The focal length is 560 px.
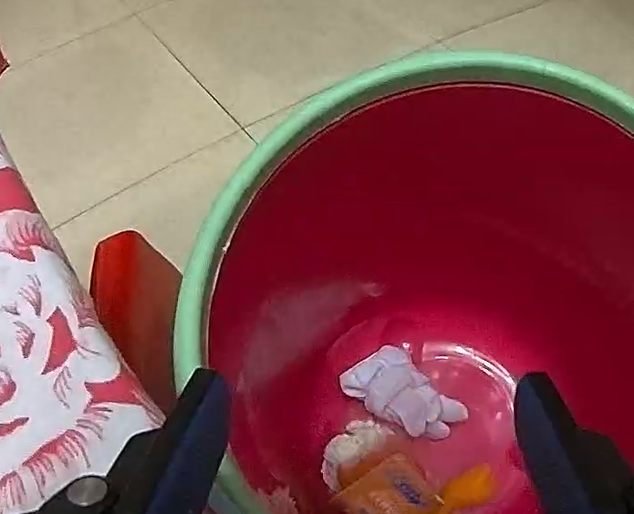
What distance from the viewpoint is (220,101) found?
102.2cm

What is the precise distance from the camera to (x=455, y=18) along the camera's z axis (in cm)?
122.4

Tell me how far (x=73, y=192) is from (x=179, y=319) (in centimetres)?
79.9

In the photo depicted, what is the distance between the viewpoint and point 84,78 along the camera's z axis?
1.058m

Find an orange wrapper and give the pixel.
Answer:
[464, 495]

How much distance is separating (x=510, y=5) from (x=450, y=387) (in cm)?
121.7

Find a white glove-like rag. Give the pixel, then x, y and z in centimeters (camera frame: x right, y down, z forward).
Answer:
(400, 404), at (5.8, 10.5, 38.5)

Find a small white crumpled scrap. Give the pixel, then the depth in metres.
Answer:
(350, 445), 0.359 metres

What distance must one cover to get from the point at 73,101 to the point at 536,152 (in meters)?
0.998

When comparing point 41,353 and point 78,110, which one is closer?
point 41,353

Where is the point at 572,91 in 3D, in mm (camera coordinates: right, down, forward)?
(116, -76, 230)

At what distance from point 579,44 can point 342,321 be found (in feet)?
3.863

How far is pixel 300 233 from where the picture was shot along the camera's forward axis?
278mm

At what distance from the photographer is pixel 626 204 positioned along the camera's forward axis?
25.1 centimetres

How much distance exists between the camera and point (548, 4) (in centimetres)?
131.7

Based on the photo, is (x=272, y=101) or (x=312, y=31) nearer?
(x=272, y=101)

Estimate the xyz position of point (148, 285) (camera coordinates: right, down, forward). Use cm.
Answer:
(-8.3, 1.4, 26.6)

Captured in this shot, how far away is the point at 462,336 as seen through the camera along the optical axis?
0.418 m

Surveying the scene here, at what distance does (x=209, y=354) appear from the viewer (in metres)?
0.199

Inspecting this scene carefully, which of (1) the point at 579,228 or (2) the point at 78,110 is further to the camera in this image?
(2) the point at 78,110
